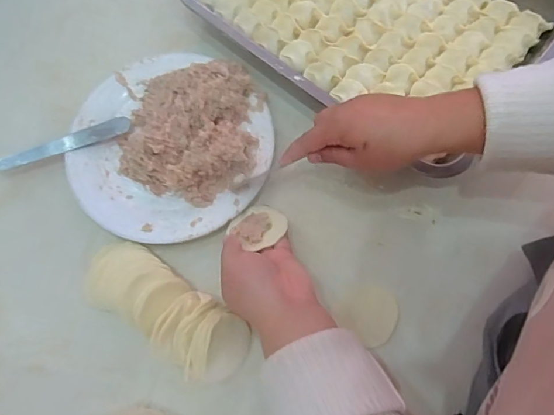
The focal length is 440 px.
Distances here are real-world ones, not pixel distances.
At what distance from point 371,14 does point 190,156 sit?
0.278 metres

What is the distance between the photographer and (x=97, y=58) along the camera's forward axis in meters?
0.550

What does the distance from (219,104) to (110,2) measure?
245mm

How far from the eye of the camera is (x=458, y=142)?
34.3 cm

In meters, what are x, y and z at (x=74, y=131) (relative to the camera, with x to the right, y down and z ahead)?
(-0.229, -0.087, 0.489)

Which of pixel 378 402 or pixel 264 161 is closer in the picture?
pixel 378 402

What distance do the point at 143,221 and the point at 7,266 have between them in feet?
0.495

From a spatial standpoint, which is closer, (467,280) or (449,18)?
(467,280)

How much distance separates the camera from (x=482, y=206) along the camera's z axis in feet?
1.518

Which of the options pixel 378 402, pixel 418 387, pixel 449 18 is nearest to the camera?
pixel 378 402

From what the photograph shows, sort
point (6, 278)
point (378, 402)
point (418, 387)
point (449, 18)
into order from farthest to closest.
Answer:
point (449, 18), point (6, 278), point (418, 387), point (378, 402)

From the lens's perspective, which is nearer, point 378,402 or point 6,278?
point 378,402

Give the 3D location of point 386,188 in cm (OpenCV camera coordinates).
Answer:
(11.9, -2.2, 47.3)

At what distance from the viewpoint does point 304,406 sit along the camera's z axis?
0.954 ft

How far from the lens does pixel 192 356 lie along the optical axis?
39.5 cm

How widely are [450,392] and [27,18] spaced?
660 mm

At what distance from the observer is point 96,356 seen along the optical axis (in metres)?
0.430

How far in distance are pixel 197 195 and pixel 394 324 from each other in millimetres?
236

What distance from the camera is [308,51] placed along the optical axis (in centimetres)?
49.7

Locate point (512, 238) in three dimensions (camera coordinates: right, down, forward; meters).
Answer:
(0.239, 0.030, 0.447)

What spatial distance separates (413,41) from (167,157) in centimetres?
30.8

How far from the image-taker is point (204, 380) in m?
0.407

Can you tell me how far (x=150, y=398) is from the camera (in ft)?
1.366
